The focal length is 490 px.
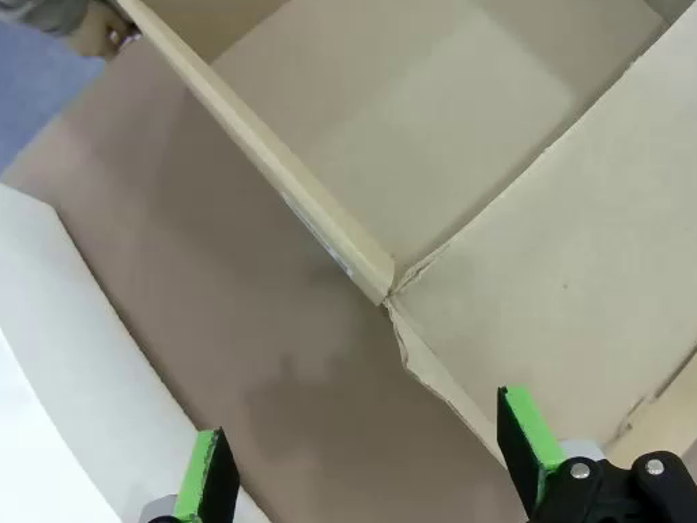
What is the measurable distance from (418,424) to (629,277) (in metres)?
0.155

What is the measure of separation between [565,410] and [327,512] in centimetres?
16.4

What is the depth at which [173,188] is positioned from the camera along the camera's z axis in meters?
0.321

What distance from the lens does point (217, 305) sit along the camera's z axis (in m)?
0.312

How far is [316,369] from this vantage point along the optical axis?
30.5 cm

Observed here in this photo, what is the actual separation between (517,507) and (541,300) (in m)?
0.170

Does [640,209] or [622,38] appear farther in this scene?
[622,38]

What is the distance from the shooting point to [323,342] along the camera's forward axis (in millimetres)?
306

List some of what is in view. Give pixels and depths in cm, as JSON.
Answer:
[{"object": "bare counter", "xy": [200, 267], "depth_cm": 31.5}]

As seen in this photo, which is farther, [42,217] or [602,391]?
[42,217]

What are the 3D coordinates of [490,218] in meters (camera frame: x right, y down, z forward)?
(0.055, -0.016, 0.185)

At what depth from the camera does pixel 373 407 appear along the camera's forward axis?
301 mm

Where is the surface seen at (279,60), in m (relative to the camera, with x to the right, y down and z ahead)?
(-0.047, -0.140, 0.322)

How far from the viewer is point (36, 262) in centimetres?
24.7

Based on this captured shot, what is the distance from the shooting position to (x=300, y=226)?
31.3 cm

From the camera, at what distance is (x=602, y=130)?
190 mm

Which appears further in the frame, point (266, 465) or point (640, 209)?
point (266, 465)

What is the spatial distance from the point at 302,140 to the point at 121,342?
0.576 feet
